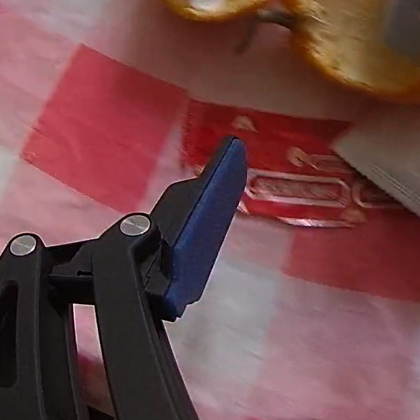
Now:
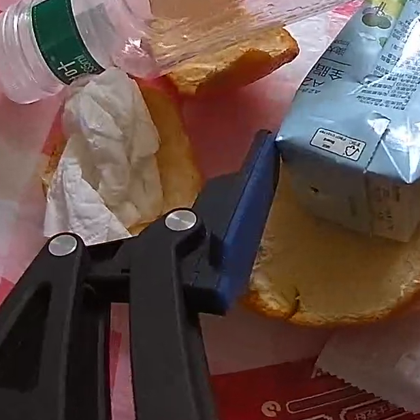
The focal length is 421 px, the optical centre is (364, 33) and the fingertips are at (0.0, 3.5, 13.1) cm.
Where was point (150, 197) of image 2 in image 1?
out of view
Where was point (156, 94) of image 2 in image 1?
out of view
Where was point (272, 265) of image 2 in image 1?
[327, 37]
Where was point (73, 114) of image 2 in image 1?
out of view
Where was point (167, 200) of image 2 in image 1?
out of view
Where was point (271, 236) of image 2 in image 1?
[332, 20]
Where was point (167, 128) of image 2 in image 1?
out of view
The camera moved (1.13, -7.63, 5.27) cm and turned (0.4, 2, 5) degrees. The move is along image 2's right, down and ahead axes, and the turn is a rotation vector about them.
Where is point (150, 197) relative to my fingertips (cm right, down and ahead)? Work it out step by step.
In image 1: out of view, so can't triangulate
Depth by eye ≈ 12.1 cm
Right of the camera ≈ -7.2 cm
Down from the camera ≈ 5.5 cm
From the fingertips = (right, down, depth) − fingertips = (-7.2, 5.5, 12.1) − (0.0, 3.5, 13.1) = (-7.2, 2.0, -1.0) cm
Is that point where the fingertips would close? no
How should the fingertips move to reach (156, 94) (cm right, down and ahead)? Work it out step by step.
In image 1: out of view, so can't triangulate
Depth by eye ≈ 14.0 cm
Right of the camera ≈ -7.7 cm
Down from the camera ≈ 2.3 cm
From the fingertips = (right, down, depth) − fingertips = (-7.7, 2.3, 14.0) − (0.0, 3.5, 13.1) = (-7.7, -1.2, 0.9) cm
Is that point where the fingertips would close? no
